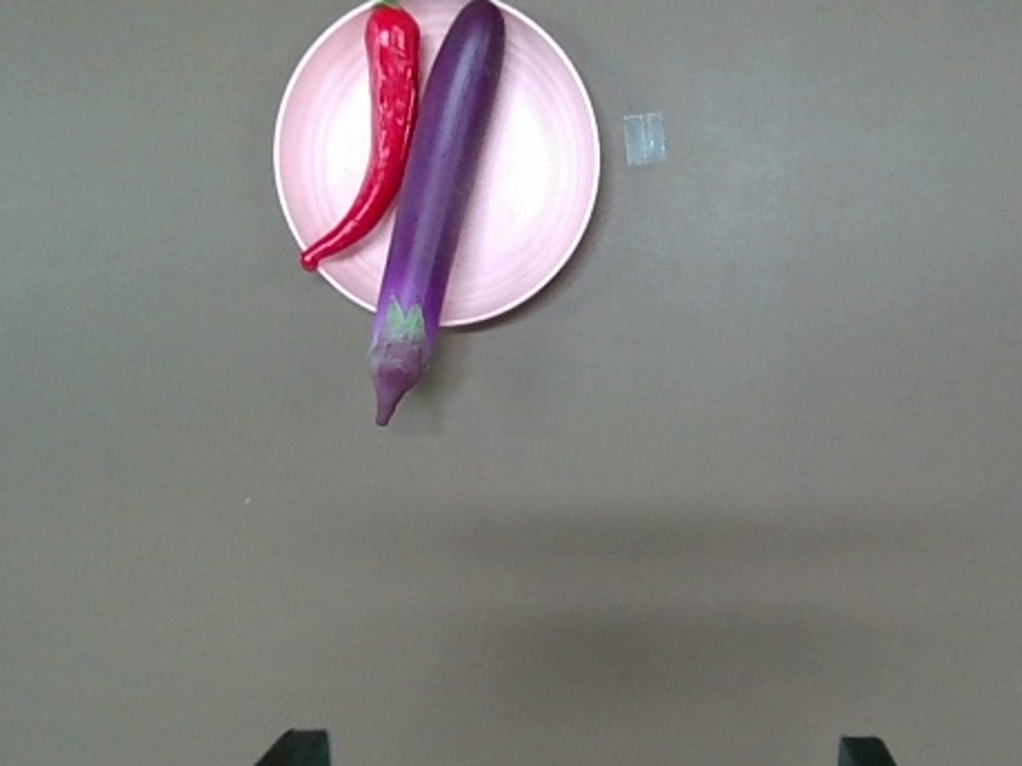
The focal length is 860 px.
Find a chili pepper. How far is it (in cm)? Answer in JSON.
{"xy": [392, 34], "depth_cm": 50.0}
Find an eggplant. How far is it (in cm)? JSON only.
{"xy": [454, 107], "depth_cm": 49.5}
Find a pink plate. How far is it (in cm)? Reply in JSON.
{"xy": [534, 196], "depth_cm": 53.4}
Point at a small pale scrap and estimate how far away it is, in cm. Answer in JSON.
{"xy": [643, 127], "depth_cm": 53.3}
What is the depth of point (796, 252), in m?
0.537
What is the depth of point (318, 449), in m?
0.567
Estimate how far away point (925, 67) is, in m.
0.520
